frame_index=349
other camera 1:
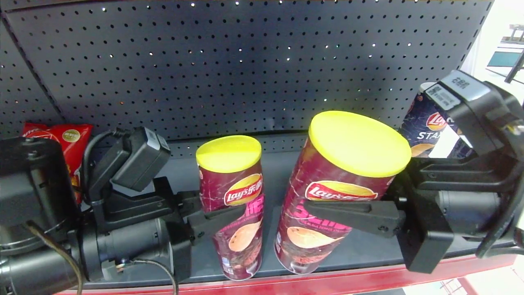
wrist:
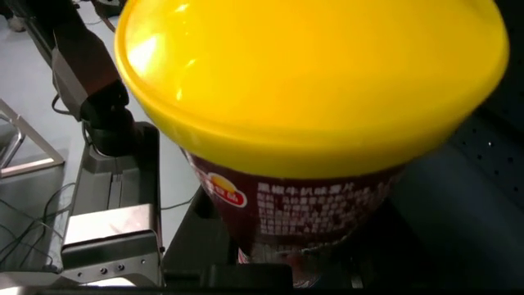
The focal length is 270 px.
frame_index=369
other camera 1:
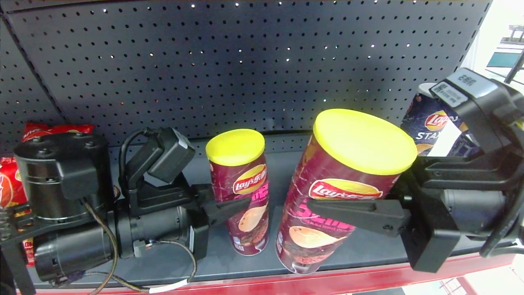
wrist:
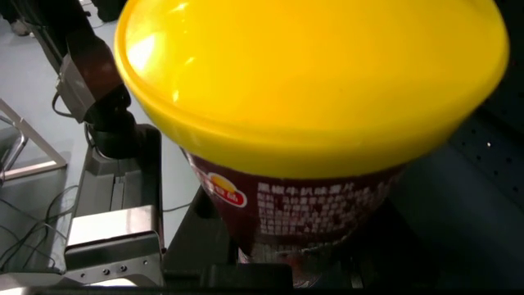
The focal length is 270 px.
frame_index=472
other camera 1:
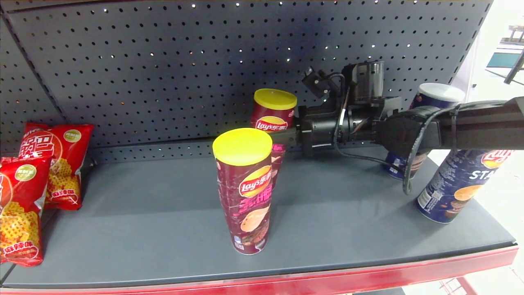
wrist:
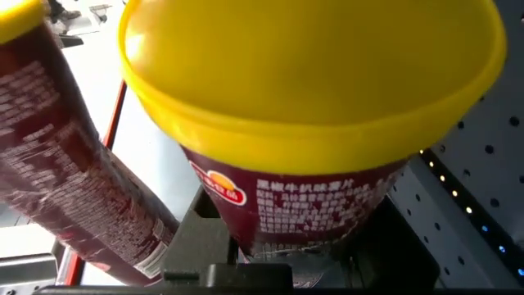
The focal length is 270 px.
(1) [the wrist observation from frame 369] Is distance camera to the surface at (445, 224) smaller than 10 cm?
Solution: No.
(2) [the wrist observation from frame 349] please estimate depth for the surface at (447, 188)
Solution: Approximately 31.5 cm.
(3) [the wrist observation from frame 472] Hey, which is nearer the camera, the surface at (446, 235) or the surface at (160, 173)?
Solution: The surface at (446, 235).
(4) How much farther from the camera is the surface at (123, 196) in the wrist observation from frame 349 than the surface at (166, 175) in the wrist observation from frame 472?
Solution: 18.7 cm.
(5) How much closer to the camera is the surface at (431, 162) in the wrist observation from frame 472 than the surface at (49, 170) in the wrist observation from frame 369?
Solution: 141.6 cm.
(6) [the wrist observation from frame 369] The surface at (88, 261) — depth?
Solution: Approximately 43.1 cm.
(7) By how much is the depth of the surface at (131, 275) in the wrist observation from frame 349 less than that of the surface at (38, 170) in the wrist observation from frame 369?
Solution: 119.0 cm.
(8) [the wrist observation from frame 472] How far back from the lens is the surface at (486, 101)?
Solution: Approximately 16.0 cm.
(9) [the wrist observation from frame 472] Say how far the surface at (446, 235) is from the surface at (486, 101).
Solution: Approximately 9.5 cm.
